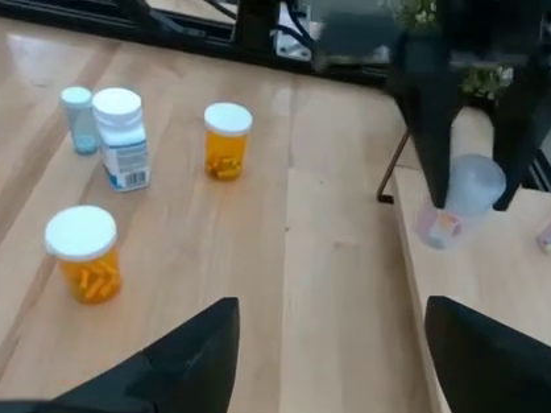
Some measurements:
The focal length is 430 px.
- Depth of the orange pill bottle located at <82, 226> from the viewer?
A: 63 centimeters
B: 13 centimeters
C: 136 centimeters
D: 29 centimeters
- D
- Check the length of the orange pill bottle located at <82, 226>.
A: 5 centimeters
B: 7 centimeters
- B
